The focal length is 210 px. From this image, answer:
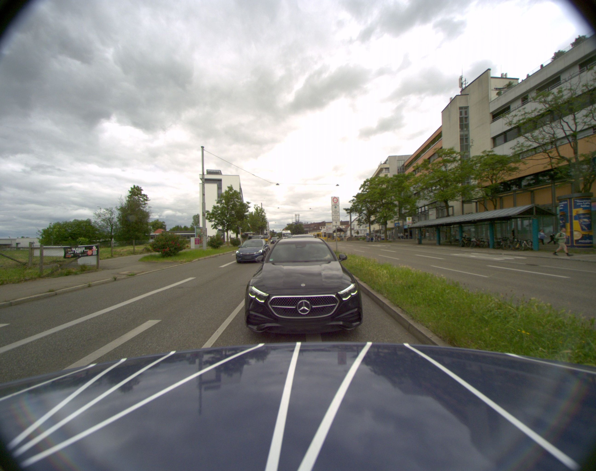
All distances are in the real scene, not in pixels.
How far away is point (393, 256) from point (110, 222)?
55.5 m

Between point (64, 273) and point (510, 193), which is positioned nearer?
point (64, 273)

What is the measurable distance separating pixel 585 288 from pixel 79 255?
19.2 metres

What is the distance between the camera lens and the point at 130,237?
46.9 meters

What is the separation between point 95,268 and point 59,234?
38.1 meters

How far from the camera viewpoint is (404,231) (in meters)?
51.6

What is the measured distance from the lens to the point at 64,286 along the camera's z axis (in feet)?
24.5

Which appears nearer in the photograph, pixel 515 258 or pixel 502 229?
pixel 515 258

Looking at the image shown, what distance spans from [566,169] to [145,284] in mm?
32723

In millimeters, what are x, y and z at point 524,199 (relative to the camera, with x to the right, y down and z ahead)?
(27318, -4597, 25426)

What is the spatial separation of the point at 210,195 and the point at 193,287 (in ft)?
243

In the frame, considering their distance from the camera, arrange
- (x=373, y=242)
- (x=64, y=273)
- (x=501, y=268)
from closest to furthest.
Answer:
1. (x=64, y=273)
2. (x=501, y=268)
3. (x=373, y=242)

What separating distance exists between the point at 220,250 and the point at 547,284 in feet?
77.0

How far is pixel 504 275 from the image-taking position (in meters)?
8.79

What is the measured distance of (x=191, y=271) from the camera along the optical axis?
1096cm

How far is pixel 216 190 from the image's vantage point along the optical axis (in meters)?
74.3

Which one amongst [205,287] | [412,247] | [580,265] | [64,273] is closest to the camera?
[205,287]

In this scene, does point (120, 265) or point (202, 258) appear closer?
point (120, 265)

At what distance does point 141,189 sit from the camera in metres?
52.6

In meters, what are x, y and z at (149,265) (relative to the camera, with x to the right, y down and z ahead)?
(-9.48, 1.74, 13.26)

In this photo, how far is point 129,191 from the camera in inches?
2001

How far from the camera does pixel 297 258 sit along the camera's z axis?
6346 mm

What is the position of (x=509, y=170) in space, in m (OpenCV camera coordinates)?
(22.45, -7.18, 22.37)
